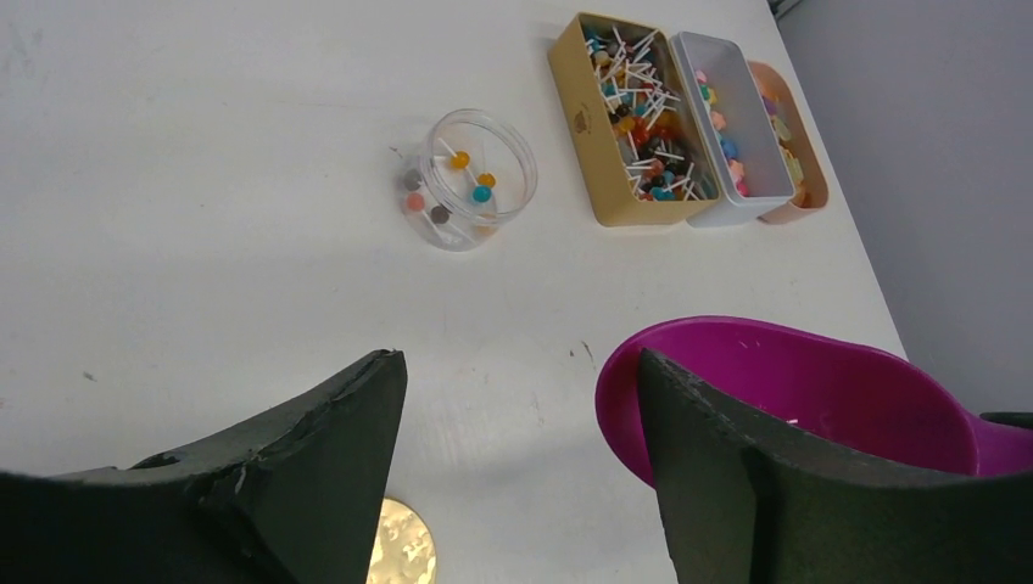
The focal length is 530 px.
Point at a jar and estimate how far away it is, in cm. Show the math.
Location: (468, 179)
Opposite edges: (416, 229), (515, 130)
Size in pixels = √((515 − 416)² + (229 − 130)²) = 140 px
Physical size ≈ 10.2 cm
Distance from the camera = focal length × physical size ÷ size in pixels = 530 × 10.2 ÷ 140 = 38.6 cm
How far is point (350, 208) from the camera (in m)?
0.367
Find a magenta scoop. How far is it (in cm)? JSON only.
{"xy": [844, 389], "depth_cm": 16.5}
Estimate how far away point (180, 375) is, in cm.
29.1
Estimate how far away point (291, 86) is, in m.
0.372
